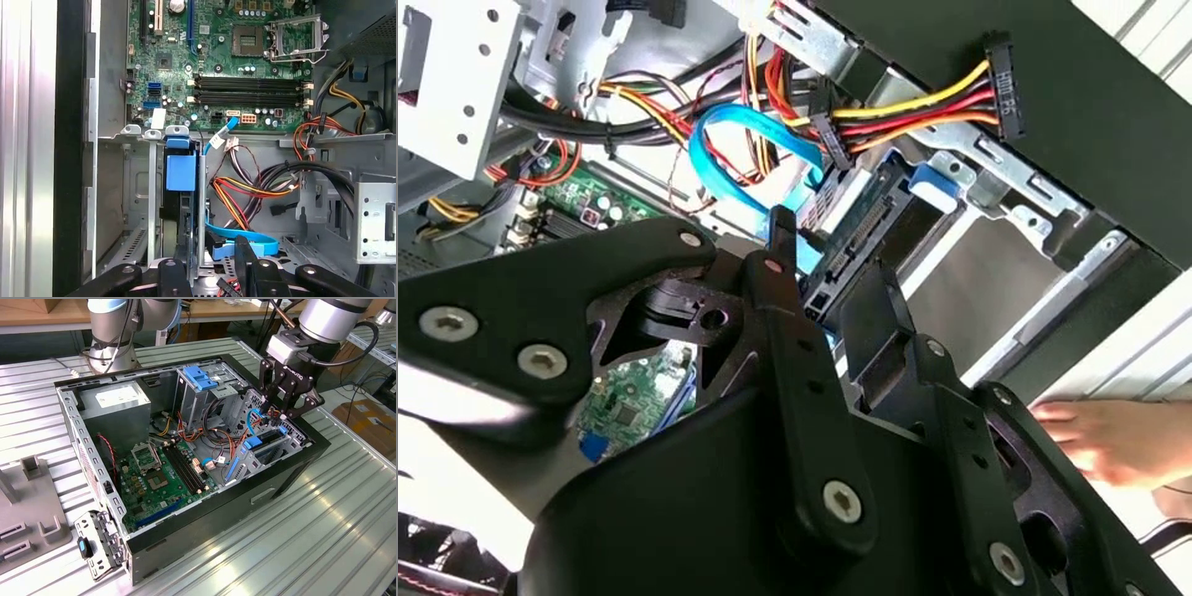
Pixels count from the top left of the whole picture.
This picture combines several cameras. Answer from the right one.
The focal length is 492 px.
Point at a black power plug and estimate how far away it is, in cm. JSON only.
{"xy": [1000, 86], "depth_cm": 11.9}
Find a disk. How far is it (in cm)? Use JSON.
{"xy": [851, 237], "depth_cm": 18.4}
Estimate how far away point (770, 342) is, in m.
0.090
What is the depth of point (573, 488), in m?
0.058
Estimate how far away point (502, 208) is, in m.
0.328
